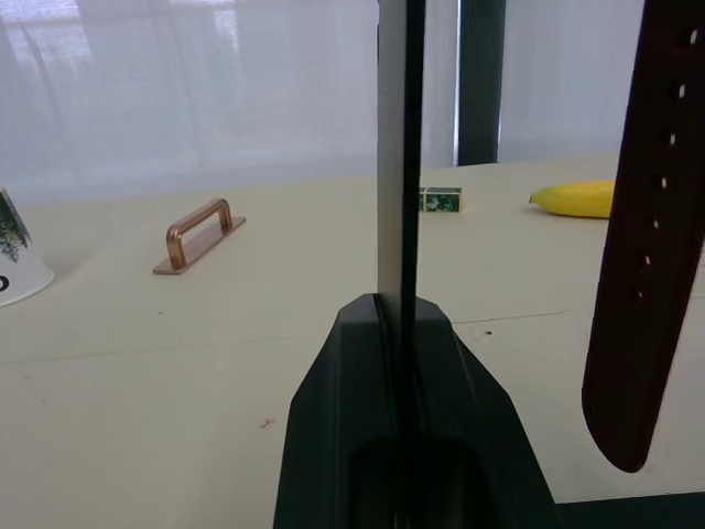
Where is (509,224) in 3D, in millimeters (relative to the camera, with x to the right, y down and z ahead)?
(147, -36, 399)

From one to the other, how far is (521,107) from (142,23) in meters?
0.619

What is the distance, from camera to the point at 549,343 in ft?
0.766

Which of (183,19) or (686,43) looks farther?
(183,19)

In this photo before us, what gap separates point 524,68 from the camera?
0.701 metres

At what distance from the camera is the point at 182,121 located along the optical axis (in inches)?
28.23

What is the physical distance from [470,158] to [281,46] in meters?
0.357

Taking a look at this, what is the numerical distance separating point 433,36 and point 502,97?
0.496 ft

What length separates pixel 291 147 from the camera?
0.742 meters

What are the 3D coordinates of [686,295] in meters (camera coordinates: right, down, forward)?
(0.062, 0.006, 0.079)

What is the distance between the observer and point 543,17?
0.672m

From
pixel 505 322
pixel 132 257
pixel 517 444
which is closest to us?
pixel 517 444

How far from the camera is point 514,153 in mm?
751

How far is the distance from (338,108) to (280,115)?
0.098 m

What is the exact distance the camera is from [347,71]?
0.700 meters

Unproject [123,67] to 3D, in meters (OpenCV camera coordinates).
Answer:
(-0.358, -0.310, 0.682)

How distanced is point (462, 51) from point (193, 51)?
423 mm

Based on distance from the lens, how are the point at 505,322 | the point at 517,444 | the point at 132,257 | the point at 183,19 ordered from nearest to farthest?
the point at 517,444 < the point at 505,322 < the point at 132,257 < the point at 183,19

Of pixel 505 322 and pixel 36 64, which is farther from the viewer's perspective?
pixel 36 64

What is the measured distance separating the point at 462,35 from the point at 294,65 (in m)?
0.267

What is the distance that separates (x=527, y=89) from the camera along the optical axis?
71.3cm

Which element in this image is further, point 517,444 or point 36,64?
point 36,64

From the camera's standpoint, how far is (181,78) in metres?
0.692
